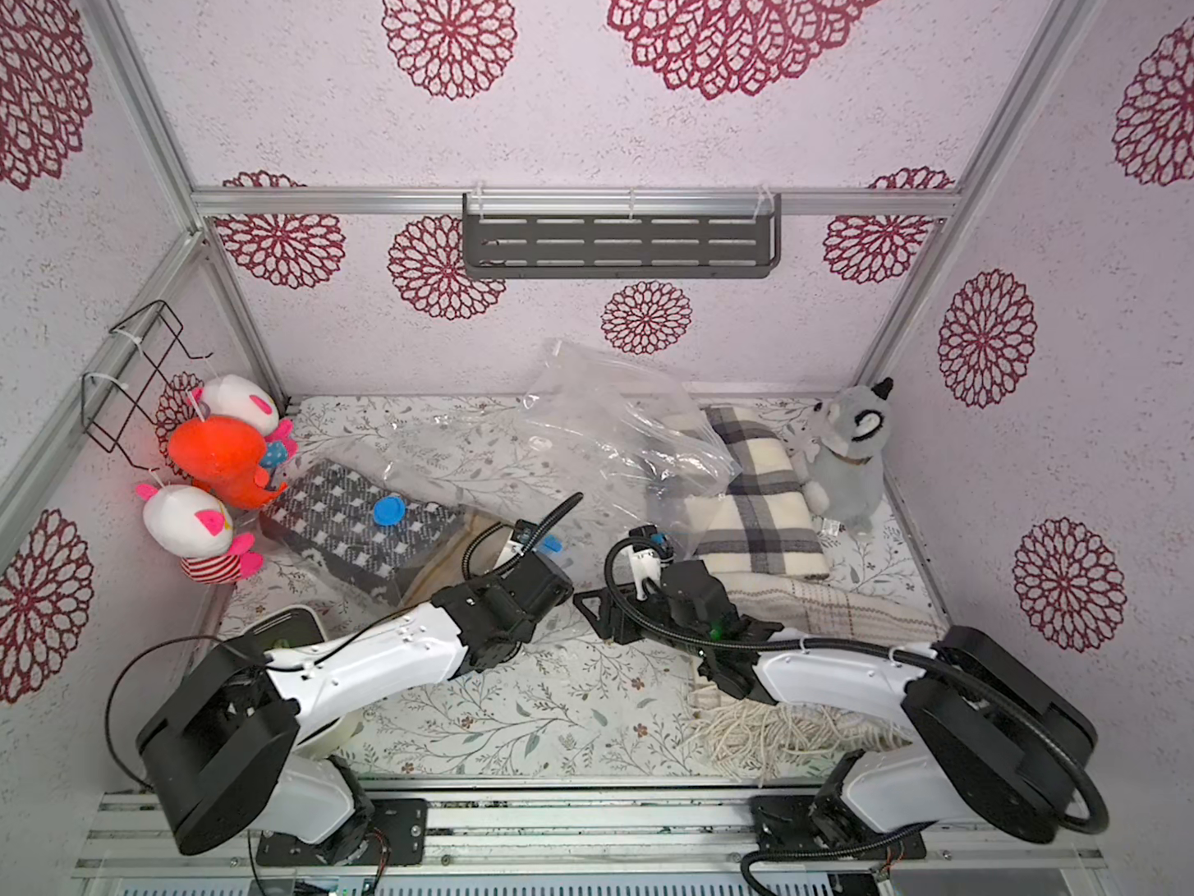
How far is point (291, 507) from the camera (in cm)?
98.4
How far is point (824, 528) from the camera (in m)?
1.039
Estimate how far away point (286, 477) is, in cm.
111.6
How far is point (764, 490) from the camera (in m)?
1.054
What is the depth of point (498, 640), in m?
0.607
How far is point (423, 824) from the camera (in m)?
0.755
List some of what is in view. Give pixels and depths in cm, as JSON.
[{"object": "grey plush husky toy", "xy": [833, 475], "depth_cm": 98.7}]
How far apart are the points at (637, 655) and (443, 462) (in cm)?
48.9
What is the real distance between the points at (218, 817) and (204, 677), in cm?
9.5
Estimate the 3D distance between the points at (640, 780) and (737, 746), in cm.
13.6
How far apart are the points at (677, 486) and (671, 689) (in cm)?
33.4
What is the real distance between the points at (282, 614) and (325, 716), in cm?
43.7
